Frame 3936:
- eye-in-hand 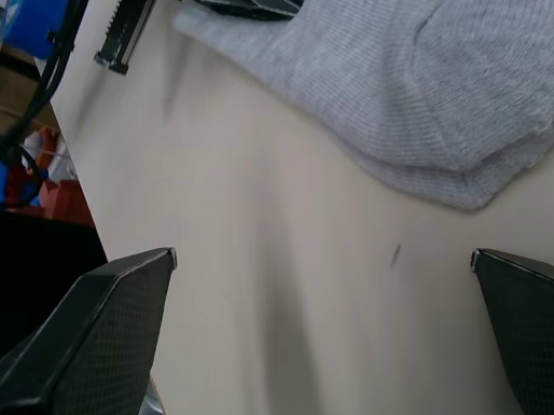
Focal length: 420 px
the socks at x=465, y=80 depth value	0.083 metres
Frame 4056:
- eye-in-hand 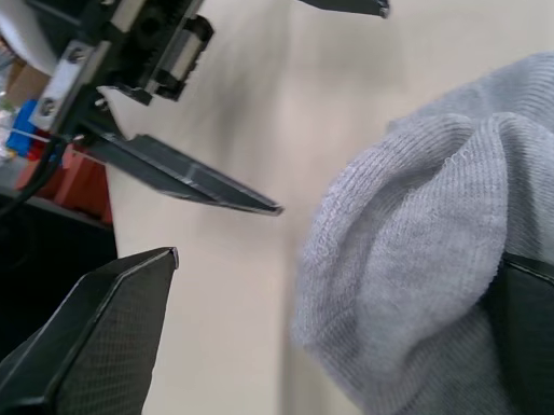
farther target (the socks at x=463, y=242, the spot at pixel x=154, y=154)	the spot at pixel x=154, y=154
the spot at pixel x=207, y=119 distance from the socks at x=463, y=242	0.223 metres
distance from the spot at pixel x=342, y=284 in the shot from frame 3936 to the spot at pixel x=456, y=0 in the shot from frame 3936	0.077 metres
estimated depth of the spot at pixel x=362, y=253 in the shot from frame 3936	0.118 metres
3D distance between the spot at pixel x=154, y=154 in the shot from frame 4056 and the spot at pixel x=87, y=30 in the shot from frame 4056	0.042 metres
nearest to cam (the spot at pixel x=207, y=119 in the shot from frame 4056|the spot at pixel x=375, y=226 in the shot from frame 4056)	the spot at pixel x=375, y=226 in the shot from frame 4056
